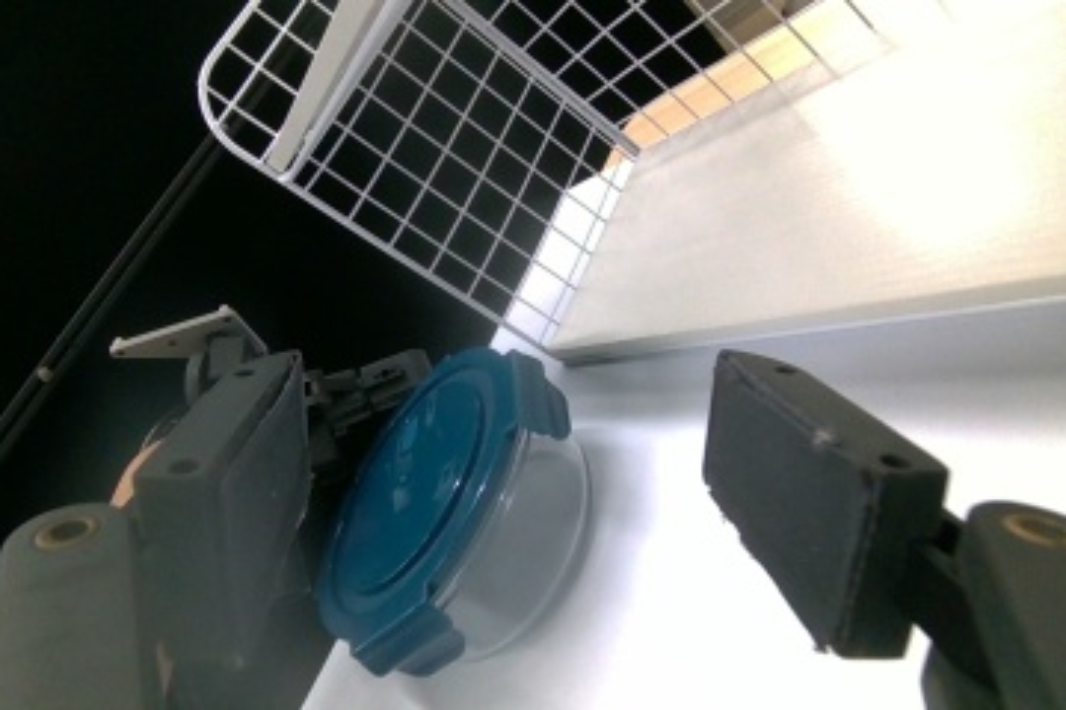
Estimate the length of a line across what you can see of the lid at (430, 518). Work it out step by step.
Real size ≈ 14.6 cm
Edge pixels: (361, 661), (511, 353)
Size in the image = sqrt((511 - 361)^2 + (661 - 353)^2) = 343 px
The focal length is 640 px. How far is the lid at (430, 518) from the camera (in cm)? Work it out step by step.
Distance from the camera = focal length * real size / size in the image = 640 * 14.6 / 343 = 27.2 cm
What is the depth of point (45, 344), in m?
1.047
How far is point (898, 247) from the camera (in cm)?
20.7
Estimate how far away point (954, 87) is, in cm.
22.1
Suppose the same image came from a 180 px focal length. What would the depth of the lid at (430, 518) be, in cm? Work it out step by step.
Distance from the camera = focal length * real size / size in the image = 180 * 14.6 / 343 = 7.7 cm
